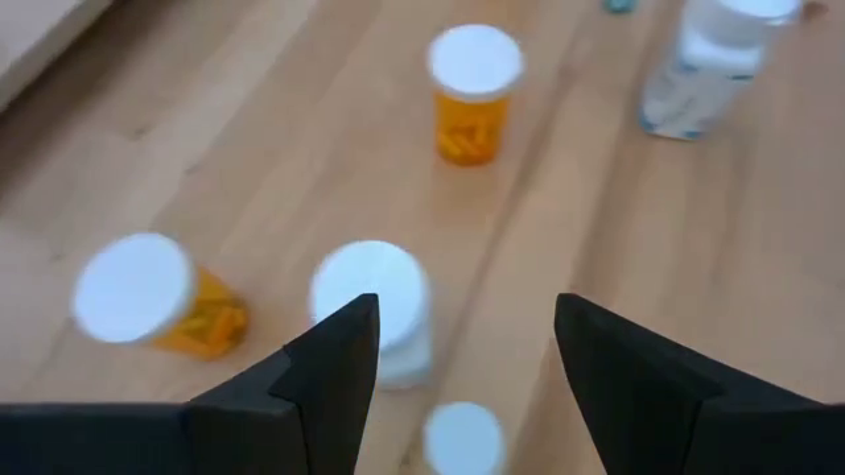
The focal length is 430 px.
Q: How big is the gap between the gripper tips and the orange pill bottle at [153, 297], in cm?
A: Distance is 12.5 cm.
